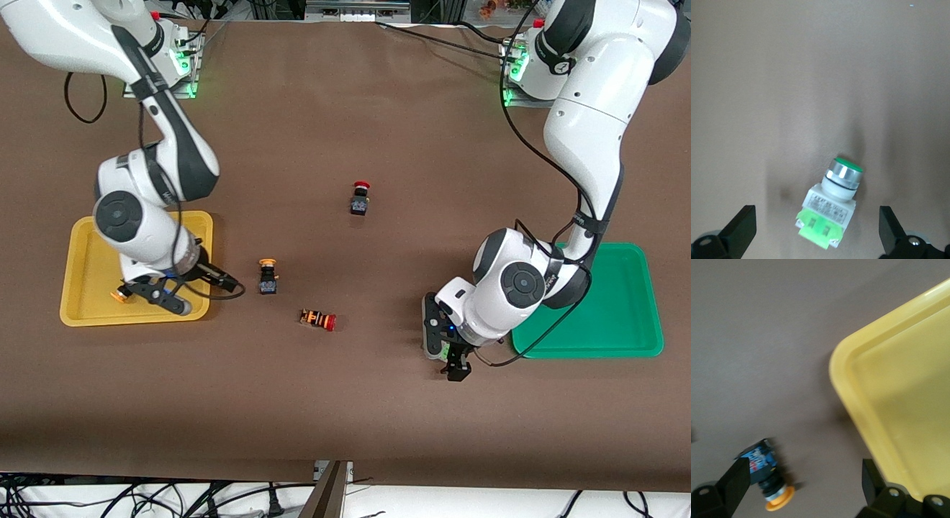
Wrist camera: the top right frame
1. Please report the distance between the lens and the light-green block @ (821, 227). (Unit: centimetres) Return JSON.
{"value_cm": 15.3}
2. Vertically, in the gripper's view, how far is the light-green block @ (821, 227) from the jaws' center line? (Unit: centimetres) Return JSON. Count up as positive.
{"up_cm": -0.7}
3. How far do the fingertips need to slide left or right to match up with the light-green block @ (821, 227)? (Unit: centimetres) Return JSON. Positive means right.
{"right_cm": 0.3}
